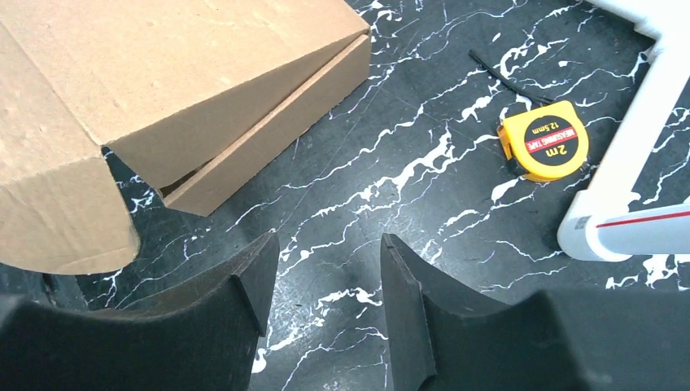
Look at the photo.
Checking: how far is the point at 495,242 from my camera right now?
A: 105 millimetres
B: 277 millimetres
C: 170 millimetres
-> B
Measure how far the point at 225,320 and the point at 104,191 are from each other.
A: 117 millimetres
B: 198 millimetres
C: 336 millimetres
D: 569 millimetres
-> A
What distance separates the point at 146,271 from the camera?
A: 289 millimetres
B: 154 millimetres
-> A
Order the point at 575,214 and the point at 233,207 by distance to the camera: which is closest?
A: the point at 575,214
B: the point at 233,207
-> A
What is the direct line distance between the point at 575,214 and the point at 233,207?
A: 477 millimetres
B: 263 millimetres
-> B
